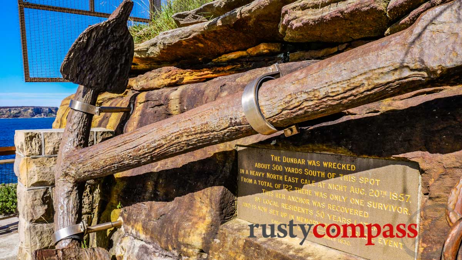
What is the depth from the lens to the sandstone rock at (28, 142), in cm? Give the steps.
Opposite edges: (14, 143), (43, 143)
True size parallel to the image plane ≈ 31.1 cm
Apparent size = 43 - 14 = 29 px
Focal length ≈ 320 px
Distance from the camera = focal length * true size / apparent size = 320 * 31.1 / 29 = 343.2 cm
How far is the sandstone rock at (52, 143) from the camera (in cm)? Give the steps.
Opposite edges: (52, 129), (52, 155)
True size parallel to the image plane ≈ 28.1 cm
Apparent size = 155 - 129 = 26 px
Distance from the camera = focal length * true size / apparent size = 320 * 28.1 / 26 = 345.8 cm
